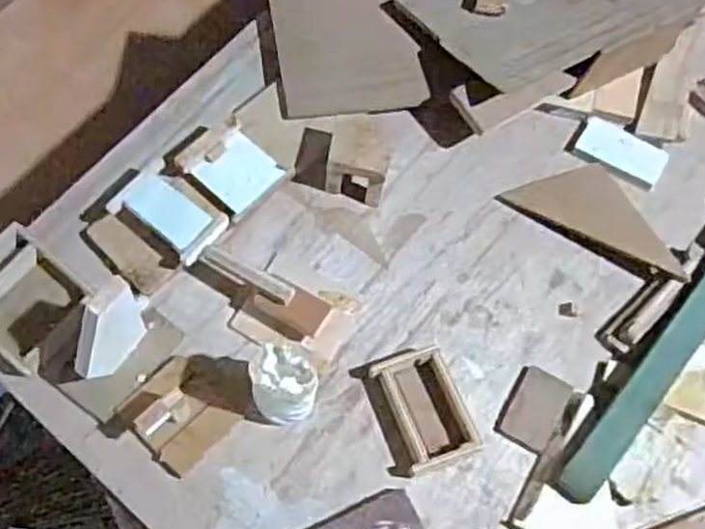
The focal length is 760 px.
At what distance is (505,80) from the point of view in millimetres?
867

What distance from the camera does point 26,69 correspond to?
50.40 inches

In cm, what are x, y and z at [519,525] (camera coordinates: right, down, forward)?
(15.9, 25.6, 76.2)

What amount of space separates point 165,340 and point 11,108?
70.3cm

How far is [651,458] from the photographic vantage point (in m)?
0.790

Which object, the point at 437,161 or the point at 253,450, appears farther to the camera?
the point at 437,161

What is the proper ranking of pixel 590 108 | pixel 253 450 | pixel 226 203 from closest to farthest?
pixel 253 450 < pixel 226 203 < pixel 590 108

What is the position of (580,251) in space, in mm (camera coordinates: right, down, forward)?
(256, -15, 901)

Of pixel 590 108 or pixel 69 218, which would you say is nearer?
pixel 69 218

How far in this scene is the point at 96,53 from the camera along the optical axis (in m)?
1.381

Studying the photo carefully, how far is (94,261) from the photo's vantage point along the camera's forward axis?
2.784 feet

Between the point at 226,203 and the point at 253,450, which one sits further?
the point at 226,203

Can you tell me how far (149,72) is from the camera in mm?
1485

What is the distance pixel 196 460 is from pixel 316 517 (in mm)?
136

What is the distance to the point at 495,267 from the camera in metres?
0.886

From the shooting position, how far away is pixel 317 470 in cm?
77.9

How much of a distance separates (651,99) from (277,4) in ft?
1.588

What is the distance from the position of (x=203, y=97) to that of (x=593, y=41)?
1.535 feet

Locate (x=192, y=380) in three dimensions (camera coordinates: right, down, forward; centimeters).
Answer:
(-17.7, 12.7, 80.9)

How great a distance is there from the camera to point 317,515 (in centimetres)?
76.0

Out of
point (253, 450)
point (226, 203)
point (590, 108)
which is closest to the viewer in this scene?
point (253, 450)

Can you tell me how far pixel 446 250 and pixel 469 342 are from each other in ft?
0.366

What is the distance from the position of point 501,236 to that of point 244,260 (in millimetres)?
301
